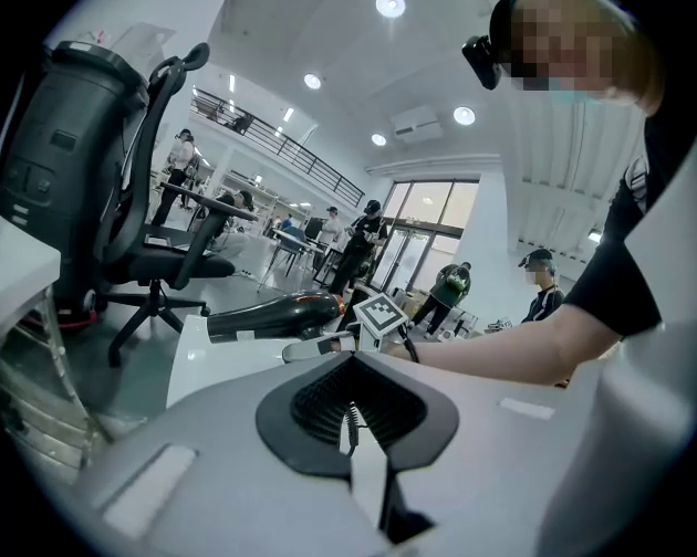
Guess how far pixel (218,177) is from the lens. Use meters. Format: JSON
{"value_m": 3.527}

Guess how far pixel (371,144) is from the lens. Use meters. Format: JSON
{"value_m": 4.746}

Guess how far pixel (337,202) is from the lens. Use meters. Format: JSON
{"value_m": 5.669}

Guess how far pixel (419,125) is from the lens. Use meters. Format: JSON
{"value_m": 3.311}

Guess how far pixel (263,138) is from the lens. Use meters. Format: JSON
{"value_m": 3.868}

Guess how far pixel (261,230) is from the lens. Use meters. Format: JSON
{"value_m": 4.775}

